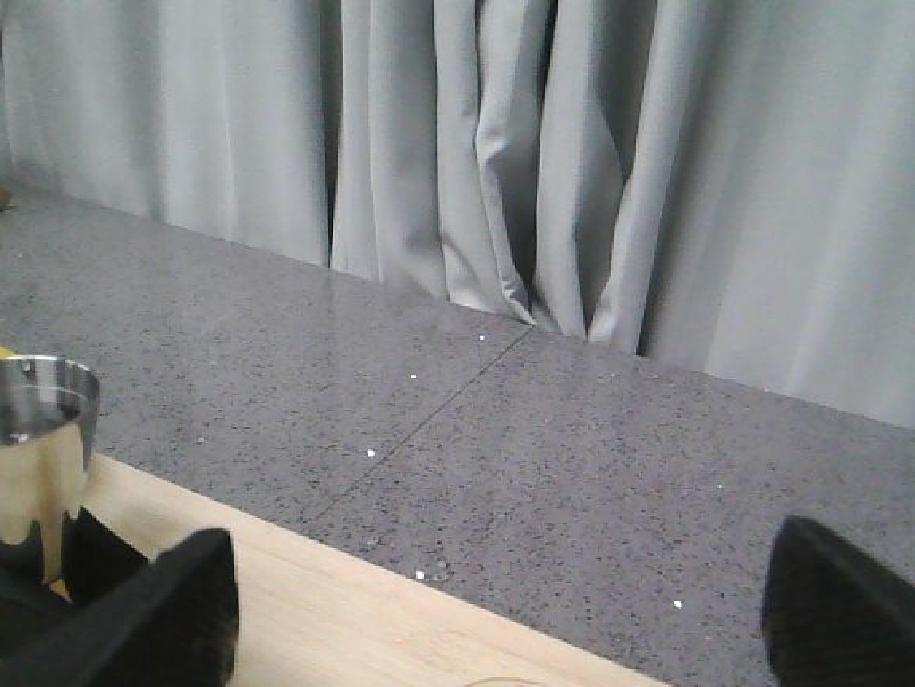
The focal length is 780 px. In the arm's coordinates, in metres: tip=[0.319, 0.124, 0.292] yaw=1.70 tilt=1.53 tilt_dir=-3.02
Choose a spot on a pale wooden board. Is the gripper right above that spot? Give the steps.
Pale wooden board: pixel (349, 644)
Where the gripper would land: below the picture
Gap right in the picture ≈ -0.051 m
Gap up in the picture ≈ 0.136 m
Picture right, in the arm's axes = (cos(yaw), sin(yaw)) = (cos(1.70), sin(1.70)) = (-0.129, 0.992)
Picture up, in the arm's axes = (-sin(yaw), cos(yaw)) = (-0.992, -0.129)
Move = gap right · picture right + gap up · picture up = -0.051 · (-0.129, 0.992) + 0.136 · (-0.992, -0.129) = (-0.128, -0.068) m
New position = tip + move = (0.319, 0.124) + (-0.128, -0.068) = (0.191, 0.056) m
Distance to move = √((-0.128)² + (-0.068)²) = 0.145 m
Lined up (within 0.02 m)? 0.145 ≥ 0.02, so no
